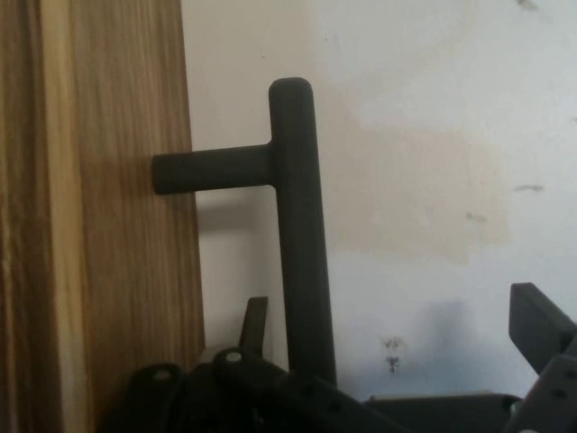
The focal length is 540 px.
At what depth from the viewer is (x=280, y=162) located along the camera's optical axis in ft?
0.575

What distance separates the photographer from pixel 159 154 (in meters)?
0.186

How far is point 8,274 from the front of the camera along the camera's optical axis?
11.6 centimetres

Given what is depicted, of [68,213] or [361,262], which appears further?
[361,262]

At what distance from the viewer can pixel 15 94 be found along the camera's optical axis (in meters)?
0.122

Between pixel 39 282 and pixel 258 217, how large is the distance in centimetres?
13.1

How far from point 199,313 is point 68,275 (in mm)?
112

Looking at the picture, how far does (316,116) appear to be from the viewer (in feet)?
0.803

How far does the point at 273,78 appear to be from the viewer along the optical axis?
9.75 inches

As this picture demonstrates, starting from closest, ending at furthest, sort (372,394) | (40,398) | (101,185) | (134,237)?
(40,398), (101,185), (134,237), (372,394)

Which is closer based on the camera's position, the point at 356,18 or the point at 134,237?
the point at 134,237

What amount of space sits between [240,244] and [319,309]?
0.089 m

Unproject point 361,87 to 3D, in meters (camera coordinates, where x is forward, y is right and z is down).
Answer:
(0.244, 0.032, -0.058)

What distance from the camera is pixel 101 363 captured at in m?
0.134

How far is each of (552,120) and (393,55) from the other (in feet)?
0.240

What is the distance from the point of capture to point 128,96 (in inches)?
6.62

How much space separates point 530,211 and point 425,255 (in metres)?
0.048

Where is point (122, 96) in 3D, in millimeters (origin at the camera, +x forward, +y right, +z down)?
(163, -50, -36)

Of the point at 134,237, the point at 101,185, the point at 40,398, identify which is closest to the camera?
the point at 40,398

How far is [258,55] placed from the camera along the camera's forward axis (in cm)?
24.9

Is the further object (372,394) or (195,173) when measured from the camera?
(372,394)

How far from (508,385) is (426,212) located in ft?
0.261

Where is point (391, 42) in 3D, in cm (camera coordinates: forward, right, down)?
(24.4, 4.6, -7.7)
